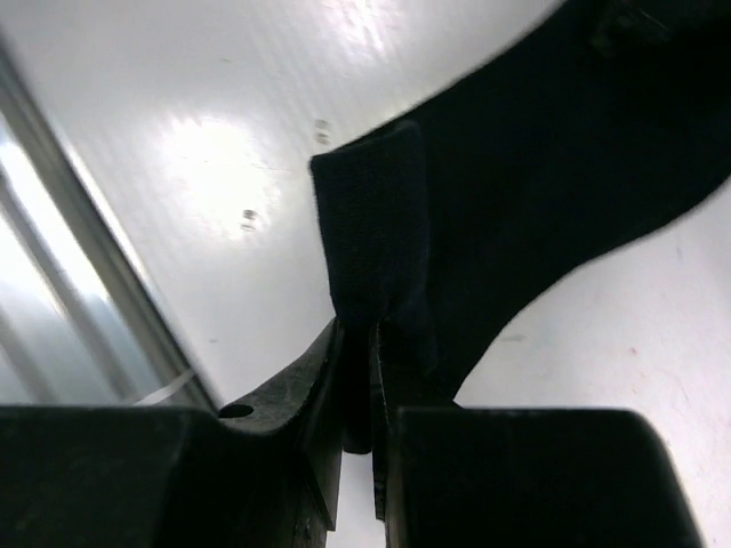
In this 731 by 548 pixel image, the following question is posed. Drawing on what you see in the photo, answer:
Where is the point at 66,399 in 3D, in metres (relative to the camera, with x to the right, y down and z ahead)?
(-0.120, 0.050, 0.173)

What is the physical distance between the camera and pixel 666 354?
18.1cm

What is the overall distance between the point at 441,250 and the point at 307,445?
0.105m

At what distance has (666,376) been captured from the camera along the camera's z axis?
0.183m

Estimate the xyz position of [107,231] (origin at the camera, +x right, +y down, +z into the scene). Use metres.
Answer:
(-0.100, -0.015, 0.168)

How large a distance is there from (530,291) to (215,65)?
0.142 m

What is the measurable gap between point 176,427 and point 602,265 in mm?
176

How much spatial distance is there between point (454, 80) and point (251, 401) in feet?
0.438

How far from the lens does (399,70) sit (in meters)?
0.161

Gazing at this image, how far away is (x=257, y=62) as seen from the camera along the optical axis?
159 millimetres

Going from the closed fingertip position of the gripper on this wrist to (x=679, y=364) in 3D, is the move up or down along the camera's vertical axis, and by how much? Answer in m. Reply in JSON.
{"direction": "down", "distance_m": 0.020}

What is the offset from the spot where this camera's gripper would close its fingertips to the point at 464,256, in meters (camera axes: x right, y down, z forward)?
(0.037, -0.024, 0.012)

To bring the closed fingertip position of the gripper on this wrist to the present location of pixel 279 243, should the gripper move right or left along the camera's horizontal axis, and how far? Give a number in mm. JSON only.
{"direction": "left", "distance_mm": 31}

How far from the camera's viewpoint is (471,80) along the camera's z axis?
15.9 cm

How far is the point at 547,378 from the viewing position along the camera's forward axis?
0.594 ft

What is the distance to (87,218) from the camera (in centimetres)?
16.6

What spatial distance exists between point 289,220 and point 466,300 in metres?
0.072

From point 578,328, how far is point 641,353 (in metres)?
0.029

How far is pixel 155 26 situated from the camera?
0.156 metres

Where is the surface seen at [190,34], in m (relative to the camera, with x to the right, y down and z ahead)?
(-0.065, -0.084, 0.157)

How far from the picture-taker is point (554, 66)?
15.5 centimetres

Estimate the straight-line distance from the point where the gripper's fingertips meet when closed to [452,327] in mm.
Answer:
37
